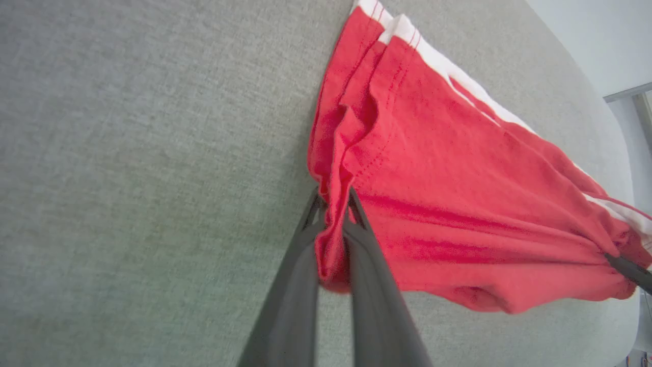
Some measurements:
### From the camera's point of view, how much farther is the spot at (529, 245) than the spot at (212, 114)? Answer in centimeters. Format: JSON
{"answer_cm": 7.1}

### How far is the spot at (184, 286) to the spot at (310, 129)? Answer in centimeters. Format: JSON
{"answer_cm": 9.3}

### If I'm looking through this camera, how far away is the spot at (184, 286)? Answer in centimeters. Format: JSON
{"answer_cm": 10.5}

### How far away does the spot at (239, 205) sit from the point where this was shot? Answer in centimeters. Format: JSON
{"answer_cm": 11.5}

### From the camera, how far is the spot at (386, 132)? Answer in centimeters. Format: JSON
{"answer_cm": 13.8}

### how far away is the spot at (386, 132) from the spot at (212, 114)
Answer in centimeters. Format: JSON
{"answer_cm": 8.9}

### Give me the direct distance from the spot at (239, 205) to the spot at (529, 245). Answer in centimeters. Format: JSON
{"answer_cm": 21.0}

